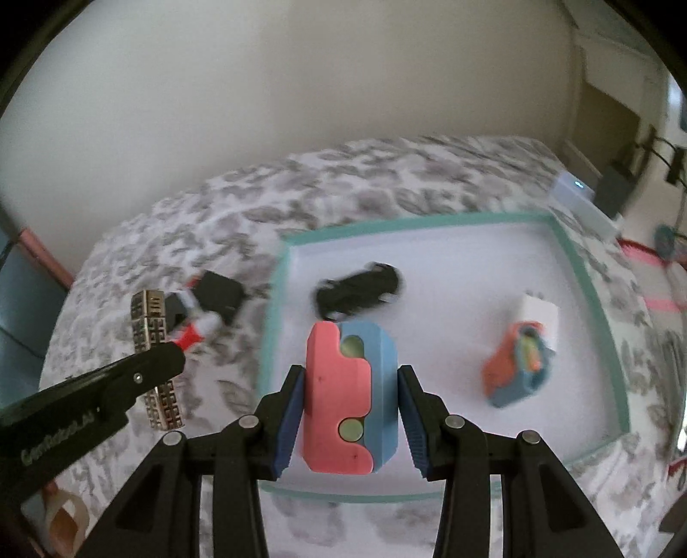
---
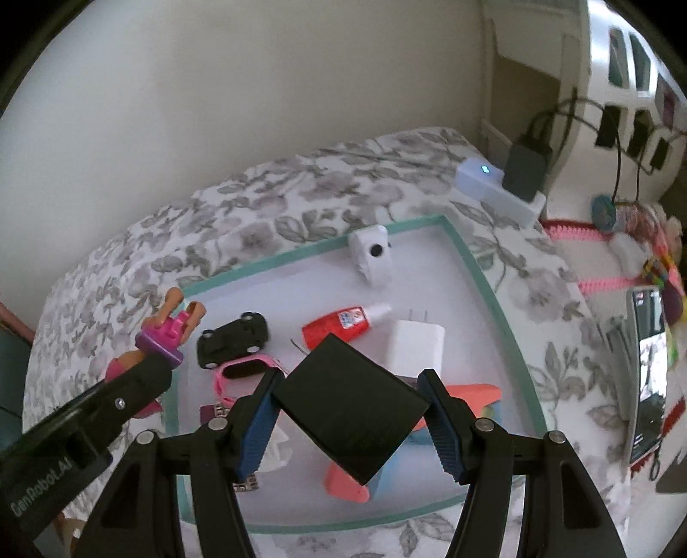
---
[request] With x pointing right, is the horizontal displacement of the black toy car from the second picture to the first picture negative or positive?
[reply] positive
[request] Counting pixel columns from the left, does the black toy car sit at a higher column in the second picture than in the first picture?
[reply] no
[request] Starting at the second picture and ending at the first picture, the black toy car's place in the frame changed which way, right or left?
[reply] right
